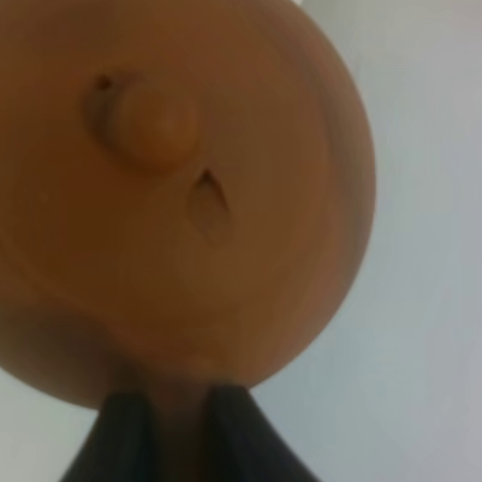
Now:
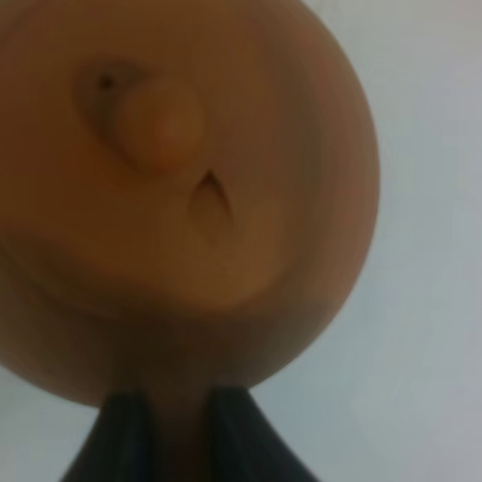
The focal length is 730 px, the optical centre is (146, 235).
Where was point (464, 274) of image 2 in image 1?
out of view
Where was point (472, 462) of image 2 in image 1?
out of view
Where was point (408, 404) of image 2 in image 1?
out of view
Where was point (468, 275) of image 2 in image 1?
out of view
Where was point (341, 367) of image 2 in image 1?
[437, 432]
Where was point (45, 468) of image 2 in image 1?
out of view
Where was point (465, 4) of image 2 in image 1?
out of view
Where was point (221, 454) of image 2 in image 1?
on the gripper
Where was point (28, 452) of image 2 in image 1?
out of view
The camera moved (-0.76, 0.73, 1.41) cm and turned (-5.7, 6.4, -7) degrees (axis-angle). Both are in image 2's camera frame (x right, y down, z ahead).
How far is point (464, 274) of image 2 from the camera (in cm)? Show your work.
Same point in image 1: out of view, so can't triangulate
Depth ≈ 33.2 cm
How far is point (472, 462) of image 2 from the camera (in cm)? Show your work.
Same point in image 1: out of view, so can't triangulate
Depth ≈ 34.6 cm
